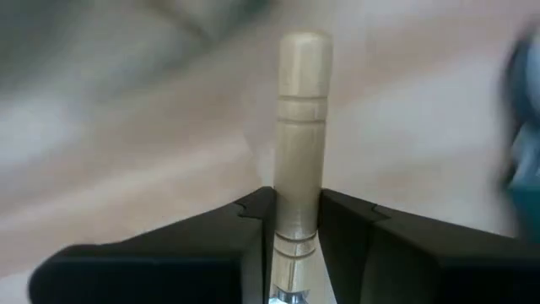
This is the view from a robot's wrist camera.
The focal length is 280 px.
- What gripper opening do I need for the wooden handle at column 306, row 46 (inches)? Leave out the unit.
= 0.6
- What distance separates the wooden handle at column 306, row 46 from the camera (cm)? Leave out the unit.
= 7.9
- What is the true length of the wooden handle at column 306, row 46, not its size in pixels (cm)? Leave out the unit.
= 6.7
